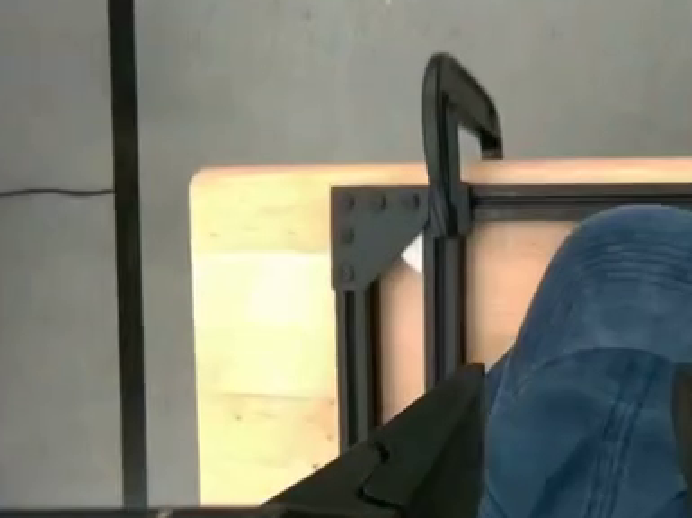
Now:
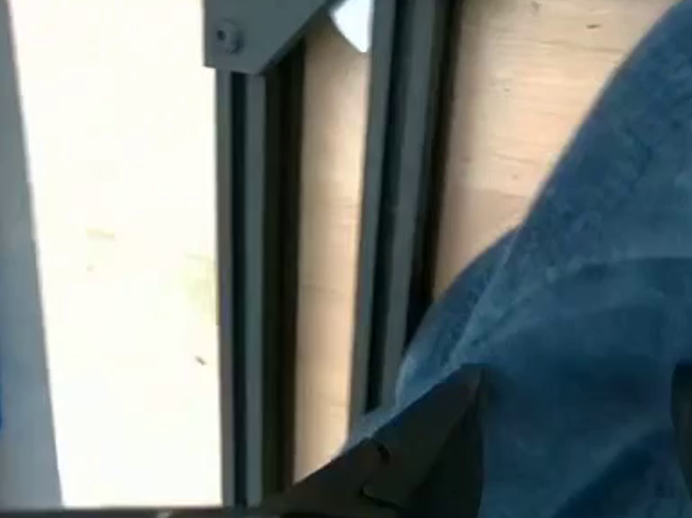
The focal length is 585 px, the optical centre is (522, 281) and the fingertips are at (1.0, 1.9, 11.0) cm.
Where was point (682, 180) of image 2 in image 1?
[583, 317]
